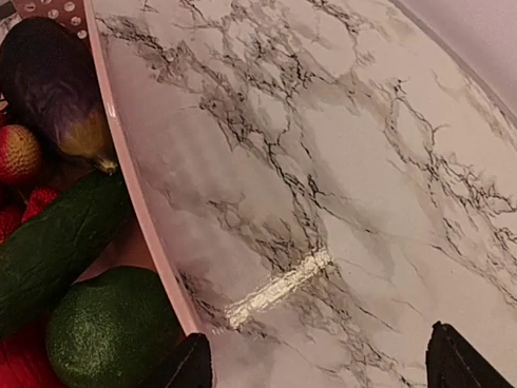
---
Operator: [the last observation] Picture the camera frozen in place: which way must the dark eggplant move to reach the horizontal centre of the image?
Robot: right
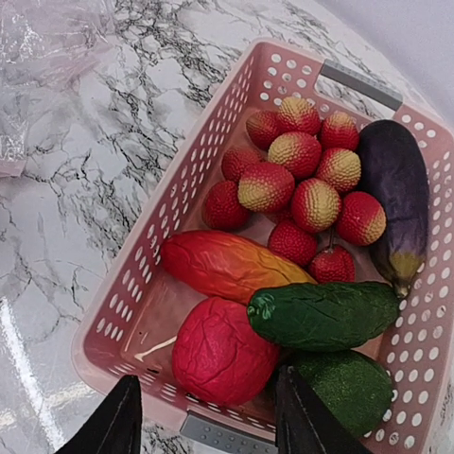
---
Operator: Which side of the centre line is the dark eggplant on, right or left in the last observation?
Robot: right
